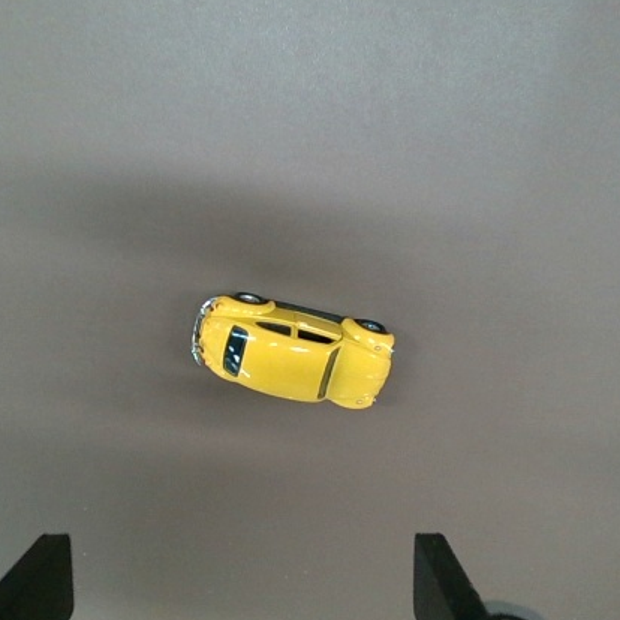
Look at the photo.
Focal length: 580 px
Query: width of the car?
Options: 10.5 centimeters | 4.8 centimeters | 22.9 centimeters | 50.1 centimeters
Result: 4.8 centimeters
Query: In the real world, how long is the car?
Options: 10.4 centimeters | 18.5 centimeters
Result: 10.4 centimeters
